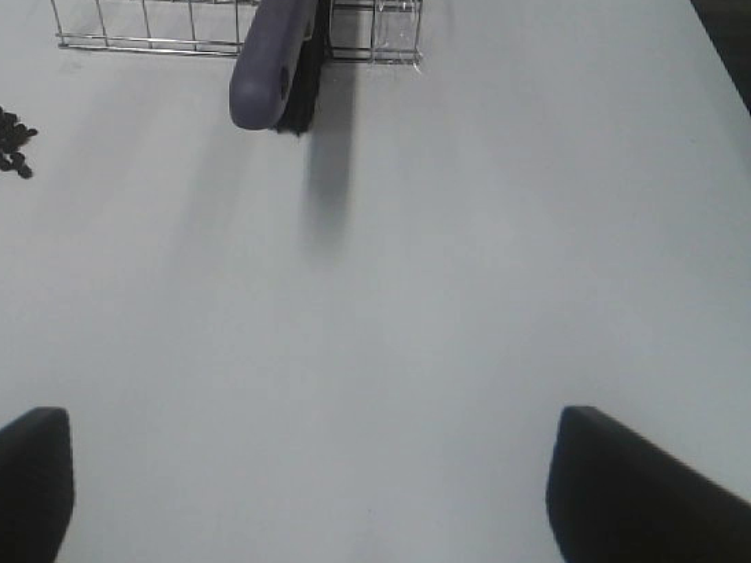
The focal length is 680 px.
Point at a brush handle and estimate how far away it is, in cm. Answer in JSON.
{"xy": [264, 70], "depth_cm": 34.0}
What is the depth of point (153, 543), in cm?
32.6
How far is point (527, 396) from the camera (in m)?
0.378
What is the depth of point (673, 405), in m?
0.376
